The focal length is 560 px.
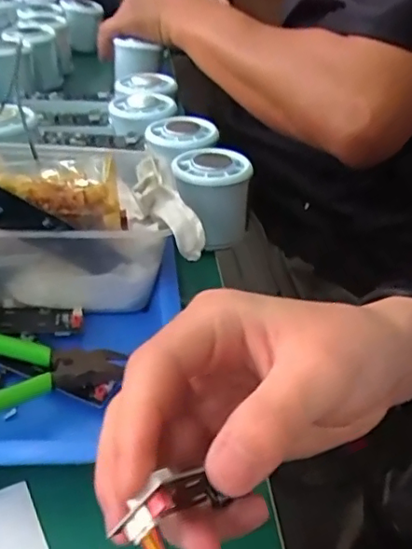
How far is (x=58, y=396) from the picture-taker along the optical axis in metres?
0.28

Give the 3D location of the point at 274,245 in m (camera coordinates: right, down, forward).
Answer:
(0.081, -0.034, 0.658)

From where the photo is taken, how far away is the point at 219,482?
169mm

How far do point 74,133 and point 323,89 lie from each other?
211mm

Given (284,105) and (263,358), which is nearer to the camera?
(263,358)

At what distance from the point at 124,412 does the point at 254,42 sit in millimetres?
426

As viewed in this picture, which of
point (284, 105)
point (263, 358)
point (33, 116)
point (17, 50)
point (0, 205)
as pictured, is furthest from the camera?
point (17, 50)

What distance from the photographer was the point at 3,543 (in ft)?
0.76

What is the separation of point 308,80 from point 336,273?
266mm

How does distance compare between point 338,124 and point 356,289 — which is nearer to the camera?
point 338,124

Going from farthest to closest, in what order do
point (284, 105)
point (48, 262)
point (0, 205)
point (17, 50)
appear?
point (17, 50)
point (284, 105)
point (48, 262)
point (0, 205)

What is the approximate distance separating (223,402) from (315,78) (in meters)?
0.34

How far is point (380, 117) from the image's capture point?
457 mm

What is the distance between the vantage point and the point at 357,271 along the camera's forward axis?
26.60 inches

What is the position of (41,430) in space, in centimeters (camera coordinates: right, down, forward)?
(-7.8, 7.4, 27.5)

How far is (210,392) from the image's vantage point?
22.1 centimetres

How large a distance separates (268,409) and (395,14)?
0.39 metres

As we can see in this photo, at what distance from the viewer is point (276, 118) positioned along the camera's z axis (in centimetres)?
48.9

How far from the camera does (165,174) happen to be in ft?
1.21

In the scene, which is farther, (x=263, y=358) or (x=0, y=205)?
(x=0, y=205)

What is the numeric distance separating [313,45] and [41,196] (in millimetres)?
295

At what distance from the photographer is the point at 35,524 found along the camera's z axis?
0.24 meters

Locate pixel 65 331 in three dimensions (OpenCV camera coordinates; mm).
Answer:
(-77, 31, 316)
